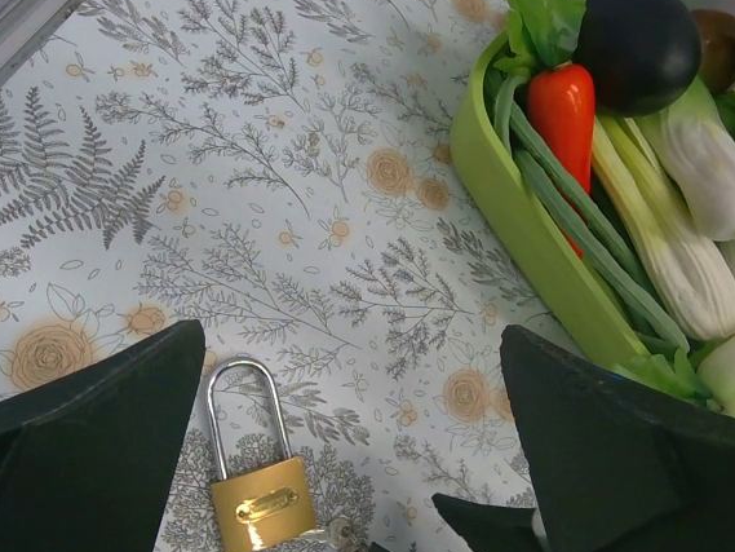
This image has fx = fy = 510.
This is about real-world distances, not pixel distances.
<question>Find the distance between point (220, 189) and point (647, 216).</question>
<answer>32.5 cm</answer>
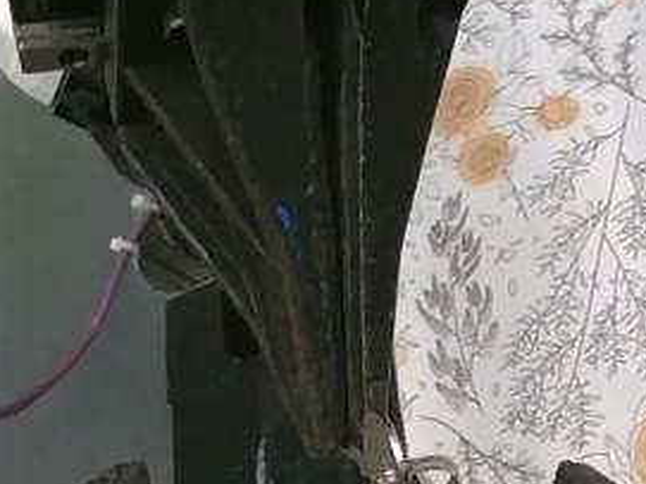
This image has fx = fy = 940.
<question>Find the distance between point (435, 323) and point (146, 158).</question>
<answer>25.4 cm</answer>
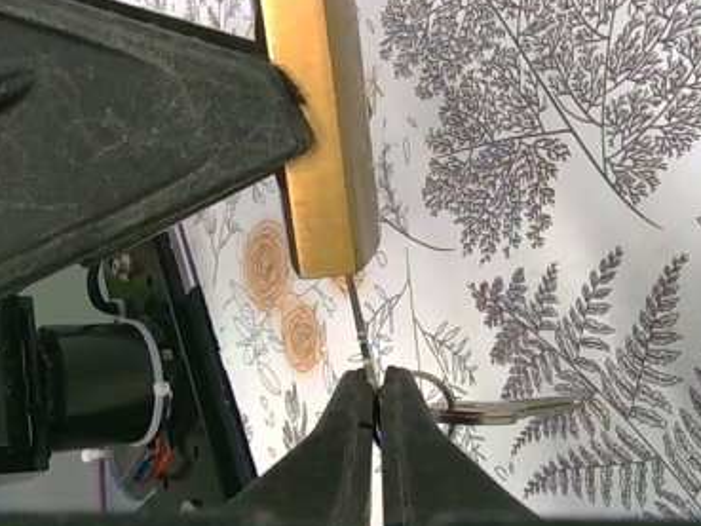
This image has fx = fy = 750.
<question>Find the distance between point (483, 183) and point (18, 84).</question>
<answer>15.7 cm</answer>
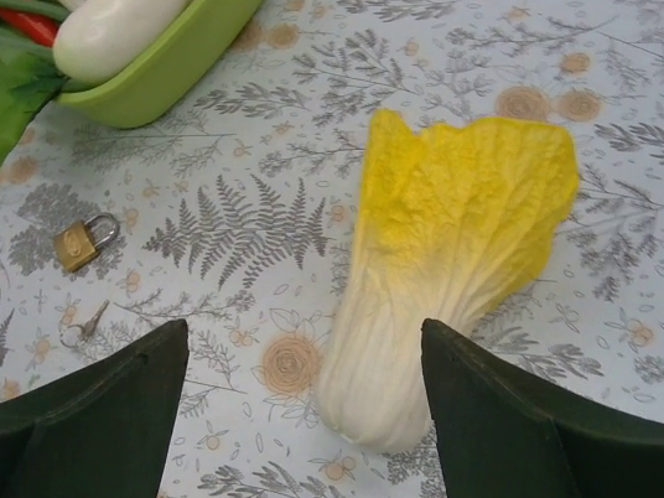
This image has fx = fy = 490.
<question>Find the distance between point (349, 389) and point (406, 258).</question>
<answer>7.9 cm</answer>
